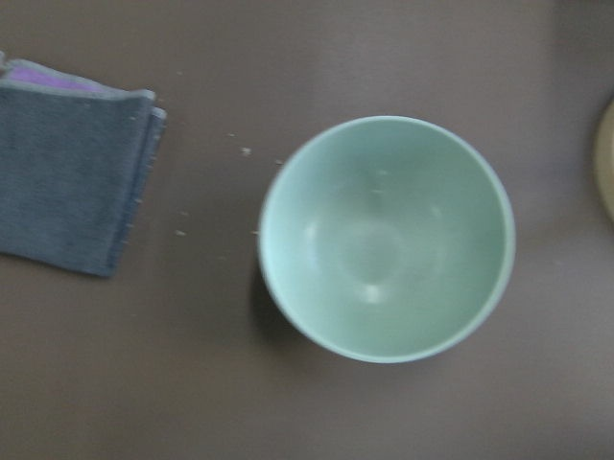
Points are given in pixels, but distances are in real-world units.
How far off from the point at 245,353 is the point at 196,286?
53 millimetres

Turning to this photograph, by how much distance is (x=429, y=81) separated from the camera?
31.2 centimetres

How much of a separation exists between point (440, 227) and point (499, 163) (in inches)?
2.73

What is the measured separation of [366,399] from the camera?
27.6 centimetres

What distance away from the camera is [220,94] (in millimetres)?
308

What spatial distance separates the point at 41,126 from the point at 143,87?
7.1 centimetres

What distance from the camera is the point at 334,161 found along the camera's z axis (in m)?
0.27

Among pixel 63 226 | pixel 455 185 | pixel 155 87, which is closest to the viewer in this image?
pixel 455 185

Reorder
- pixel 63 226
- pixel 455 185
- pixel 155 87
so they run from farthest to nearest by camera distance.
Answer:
pixel 155 87, pixel 63 226, pixel 455 185

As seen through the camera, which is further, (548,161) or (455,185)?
(548,161)

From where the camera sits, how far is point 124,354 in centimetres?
27.8

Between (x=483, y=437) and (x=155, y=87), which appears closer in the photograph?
(x=483, y=437)

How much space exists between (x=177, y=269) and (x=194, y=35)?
16.7cm

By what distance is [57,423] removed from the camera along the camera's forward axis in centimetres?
27.0

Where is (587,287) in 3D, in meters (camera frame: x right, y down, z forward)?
(0.182, 0.038, 0.289)

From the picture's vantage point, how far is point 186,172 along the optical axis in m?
0.30

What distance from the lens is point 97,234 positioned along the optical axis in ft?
0.93

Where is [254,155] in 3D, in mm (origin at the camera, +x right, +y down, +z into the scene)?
(-36, -50, 301)

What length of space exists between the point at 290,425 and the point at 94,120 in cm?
23.4

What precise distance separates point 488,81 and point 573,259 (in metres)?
0.13

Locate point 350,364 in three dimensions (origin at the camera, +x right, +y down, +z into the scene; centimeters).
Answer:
(2.7, 8.6, 27.9)

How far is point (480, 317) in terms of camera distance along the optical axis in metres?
0.23

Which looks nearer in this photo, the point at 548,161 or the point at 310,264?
the point at 310,264
